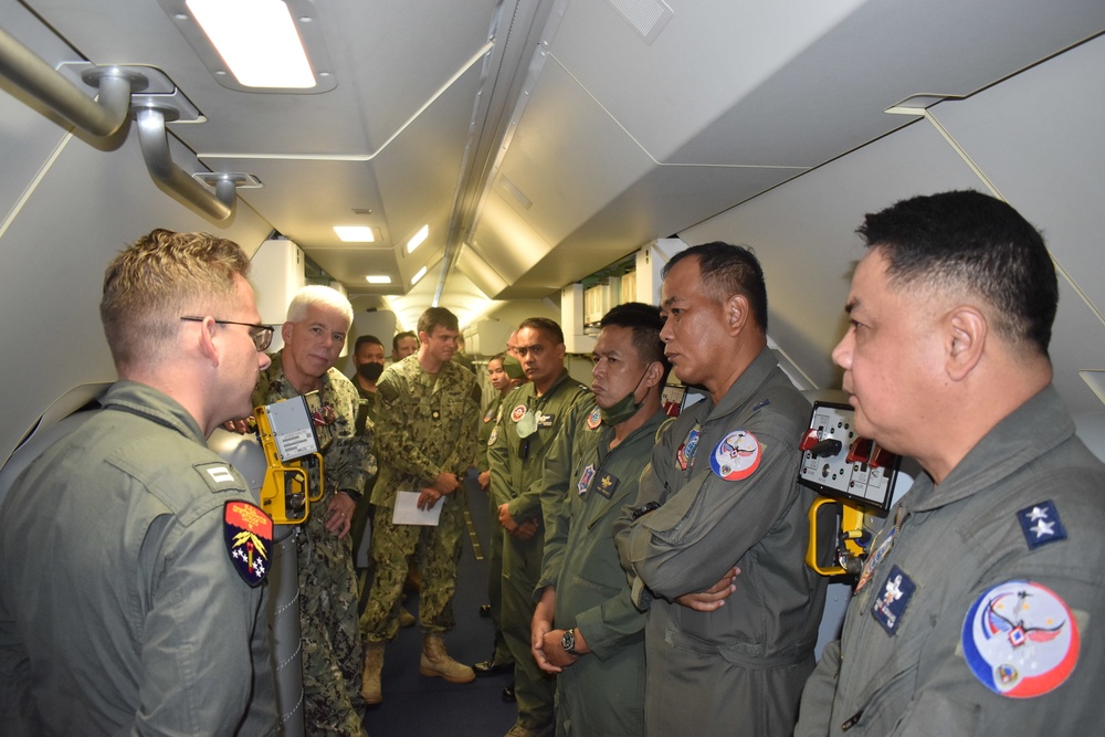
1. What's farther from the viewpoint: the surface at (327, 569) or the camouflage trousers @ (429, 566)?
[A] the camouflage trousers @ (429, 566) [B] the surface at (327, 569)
[A] the camouflage trousers @ (429, 566)
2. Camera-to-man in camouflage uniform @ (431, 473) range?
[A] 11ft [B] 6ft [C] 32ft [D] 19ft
[A] 11ft
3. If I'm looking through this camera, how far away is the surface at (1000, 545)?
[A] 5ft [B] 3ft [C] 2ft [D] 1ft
[B] 3ft
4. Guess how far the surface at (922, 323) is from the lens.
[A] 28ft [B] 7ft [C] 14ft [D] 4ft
[D] 4ft
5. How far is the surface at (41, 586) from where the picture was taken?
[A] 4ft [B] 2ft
[A] 4ft
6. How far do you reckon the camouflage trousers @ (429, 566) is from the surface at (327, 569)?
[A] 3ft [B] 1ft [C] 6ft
[A] 3ft
